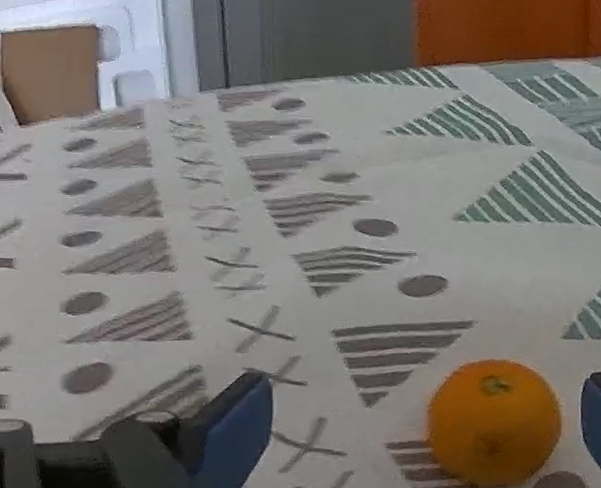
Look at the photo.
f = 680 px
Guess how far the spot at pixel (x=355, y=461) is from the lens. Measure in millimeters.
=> About 196 millimeters from the camera.
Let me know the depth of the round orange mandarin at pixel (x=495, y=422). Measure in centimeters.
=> Approximately 17.3 centimeters.
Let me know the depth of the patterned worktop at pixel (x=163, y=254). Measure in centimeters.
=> I'd estimate 28.4 centimeters.
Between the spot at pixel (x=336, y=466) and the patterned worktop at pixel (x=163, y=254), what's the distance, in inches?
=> The distance is about 5.0 inches.
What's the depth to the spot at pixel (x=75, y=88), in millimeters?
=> About 1501 millimeters.
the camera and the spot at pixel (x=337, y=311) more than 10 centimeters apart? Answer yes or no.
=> Yes
